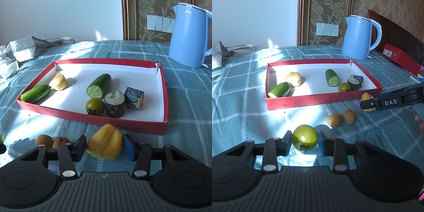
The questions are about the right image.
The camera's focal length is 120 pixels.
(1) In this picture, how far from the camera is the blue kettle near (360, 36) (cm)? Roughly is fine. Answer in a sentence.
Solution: The z-distance from the camera to the blue kettle near (360, 36) is 51 cm.
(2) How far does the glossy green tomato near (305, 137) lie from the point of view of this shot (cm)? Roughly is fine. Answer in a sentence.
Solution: The range from the camera to the glossy green tomato near (305, 137) is 13 cm.
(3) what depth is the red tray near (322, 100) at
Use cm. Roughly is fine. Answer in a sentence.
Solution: The red tray near (322, 100) is at a depth of 27 cm.
